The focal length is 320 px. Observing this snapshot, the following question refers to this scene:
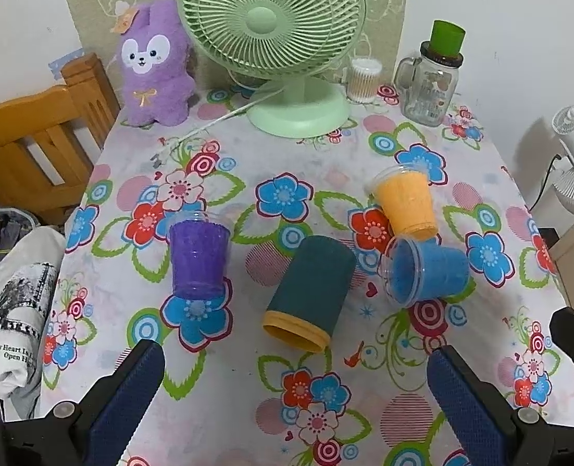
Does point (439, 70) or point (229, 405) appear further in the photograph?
point (439, 70)

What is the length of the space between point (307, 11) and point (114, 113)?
1.516 ft

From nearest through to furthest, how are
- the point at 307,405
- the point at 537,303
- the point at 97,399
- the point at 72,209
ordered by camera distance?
the point at 97,399, the point at 307,405, the point at 537,303, the point at 72,209

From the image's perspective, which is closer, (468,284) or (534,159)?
(468,284)

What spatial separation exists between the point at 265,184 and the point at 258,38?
0.199 meters

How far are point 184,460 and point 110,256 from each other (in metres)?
0.273

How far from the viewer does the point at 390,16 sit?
46.7 centimetres

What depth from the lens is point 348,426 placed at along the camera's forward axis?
0.272 meters

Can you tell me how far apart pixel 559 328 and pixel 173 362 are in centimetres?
33.9

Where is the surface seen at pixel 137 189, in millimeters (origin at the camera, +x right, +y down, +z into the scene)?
(-226, -67, 444)

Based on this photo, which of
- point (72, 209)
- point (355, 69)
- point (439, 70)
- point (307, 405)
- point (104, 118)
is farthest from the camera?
point (72, 209)

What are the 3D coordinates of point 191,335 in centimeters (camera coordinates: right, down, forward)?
(-10.6, 11.2, 32.8)

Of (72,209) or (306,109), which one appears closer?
(306,109)

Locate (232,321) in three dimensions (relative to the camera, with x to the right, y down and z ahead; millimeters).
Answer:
(-60, 96, 336)

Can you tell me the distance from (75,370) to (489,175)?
66.7cm

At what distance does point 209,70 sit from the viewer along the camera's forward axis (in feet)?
1.805

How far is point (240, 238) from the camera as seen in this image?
1.291 feet

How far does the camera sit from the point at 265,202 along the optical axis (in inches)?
16.66

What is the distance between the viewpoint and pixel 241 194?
0.430 m

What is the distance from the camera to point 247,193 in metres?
0.433

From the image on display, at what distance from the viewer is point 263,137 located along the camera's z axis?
49.5 centimetres

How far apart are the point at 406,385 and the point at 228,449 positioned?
0.638 feet

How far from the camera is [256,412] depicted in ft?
0.928
